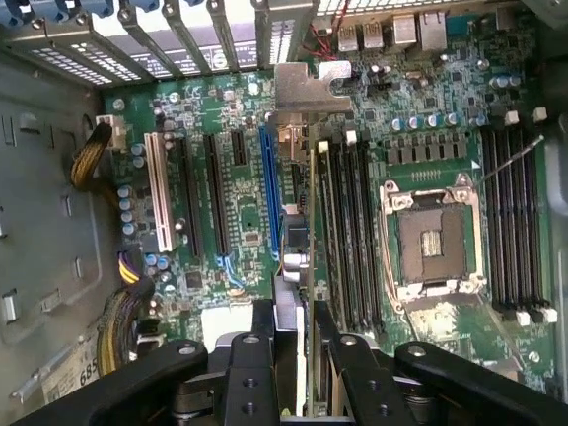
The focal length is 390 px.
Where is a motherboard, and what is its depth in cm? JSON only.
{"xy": [432, 241], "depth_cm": 29.2}
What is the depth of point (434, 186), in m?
0.290
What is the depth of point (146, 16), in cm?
17.5
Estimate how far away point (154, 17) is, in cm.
17.6
